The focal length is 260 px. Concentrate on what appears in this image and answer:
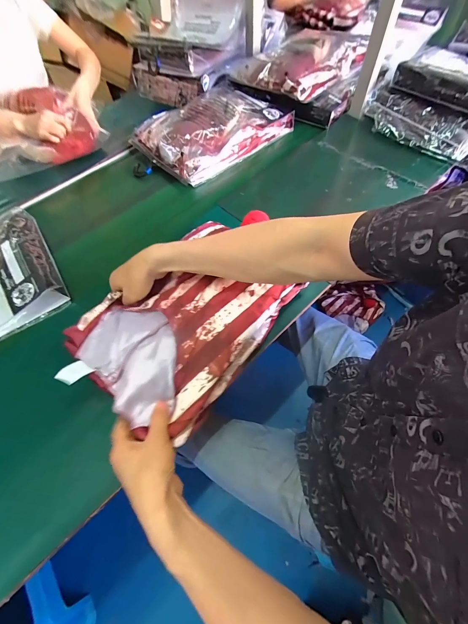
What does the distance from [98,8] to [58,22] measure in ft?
3.345

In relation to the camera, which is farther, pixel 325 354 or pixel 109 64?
pixel 109 64

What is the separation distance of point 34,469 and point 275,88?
3.525 ft

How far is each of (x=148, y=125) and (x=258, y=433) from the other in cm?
91.1

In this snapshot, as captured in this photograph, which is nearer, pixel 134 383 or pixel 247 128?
pixel 134 383

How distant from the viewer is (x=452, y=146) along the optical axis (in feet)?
2.160

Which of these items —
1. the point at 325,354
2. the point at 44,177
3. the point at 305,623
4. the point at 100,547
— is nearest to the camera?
the point at 305,623

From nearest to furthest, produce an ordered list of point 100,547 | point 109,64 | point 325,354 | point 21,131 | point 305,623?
point 305,623
point 325,354
point 21,131
point 100,547
point 109,64

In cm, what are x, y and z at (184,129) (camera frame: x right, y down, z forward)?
(-14.0, -51.5, 73.8)

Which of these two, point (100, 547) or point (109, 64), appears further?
point (109, 64)

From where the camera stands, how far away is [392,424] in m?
0.295

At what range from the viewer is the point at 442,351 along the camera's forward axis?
21.0 centimetres

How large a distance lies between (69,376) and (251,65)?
1016 mm

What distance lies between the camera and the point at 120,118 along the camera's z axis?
102.9 centimetres

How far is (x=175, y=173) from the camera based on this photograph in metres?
0.704

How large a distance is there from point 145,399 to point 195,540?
0.563 feet

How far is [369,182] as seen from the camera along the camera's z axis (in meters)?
0.665

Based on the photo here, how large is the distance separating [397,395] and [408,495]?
93mm

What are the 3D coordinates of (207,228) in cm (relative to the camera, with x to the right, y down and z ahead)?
(-5.5, -17.5, 54.6)

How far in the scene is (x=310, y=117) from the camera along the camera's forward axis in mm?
803

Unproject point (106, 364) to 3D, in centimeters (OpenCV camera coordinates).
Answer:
(-18.4, 7.6, 37.9)

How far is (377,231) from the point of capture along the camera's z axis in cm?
25.7

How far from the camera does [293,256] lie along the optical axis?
33.2 cm
